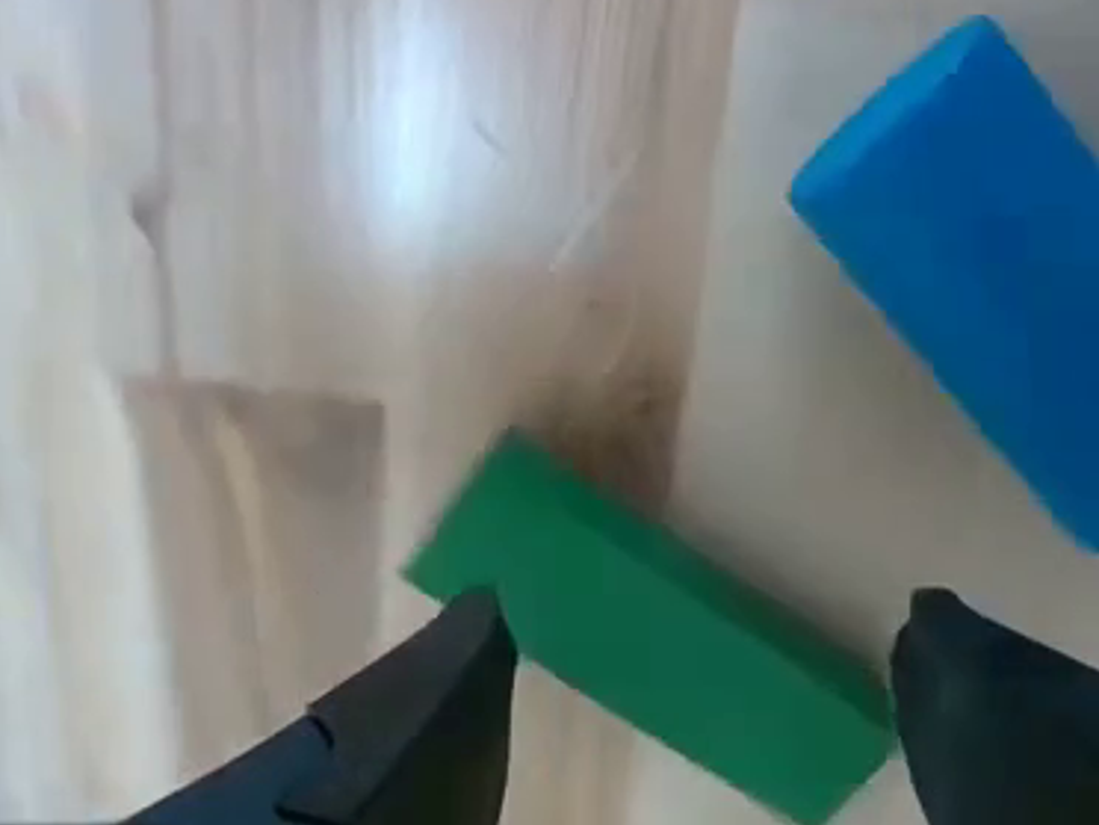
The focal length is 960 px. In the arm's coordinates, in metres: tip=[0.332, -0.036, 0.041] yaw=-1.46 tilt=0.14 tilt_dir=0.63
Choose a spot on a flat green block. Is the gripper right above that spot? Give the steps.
Flat green block: at (648, 631)
Spot straight below the gripper: (696, 553)
Gap right in the image ≈ -0.006 m
Gap up in the image ≈ -0.010 m
Image right, in the arm's axes = (cos(yaw), sin(yaw)) = (cos(-1.46), sin(-1.46)) = (0.111, -0.994)
Image up, in the arm's axes = (-sin(yaw), cos(yaw)) = (0.994, 0.111)
Move = gap right × image right + gap up × image up = -0.006 × (0.111, -0.994) + (-0.010) × (0.994, 0.111) = (-0.011, 0.005) m
New position = tip + move = (0.332, -0.036) + (-0.011, 0.005) = (0.321, -0.031) m
Length of the move = √((-0.011)² + 0.005²) = 0.012 m
Lined up (within 0.02 m)? 0.012 < 0.02, so yes
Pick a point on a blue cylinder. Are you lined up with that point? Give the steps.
Blue cylinder: at (1035, 288)
Spot straight below the gripper: (696, 553)
Gap right in the image ≈ 0.038 m
Gap up in the image ≈ 0.039 m
Image right, in the arm's axes = (cos(yaw), sin(yaw)) = (cos(-1.46), sin(-1.46)) = (0.111, -0.994)
Image up, in the arm's axes = (-sin(yaw), cos(yaw)) = (0.994, 0.111)
Move = gap right × image right + gap up × image up = 0.038 × (0.111, -0.994) + 0.039 × (0.994, 0.111) = (0.043, -0.033) m
New position = tip + move = (0.332, -0.036) + (0.043, -0.033) = (0.375, -0.069) m
Length of the move = √(0.043² + (-0.033)²) = 0.054 m
Lined up (within 0.02 m)? 0.054 ≥ 0.02, so no
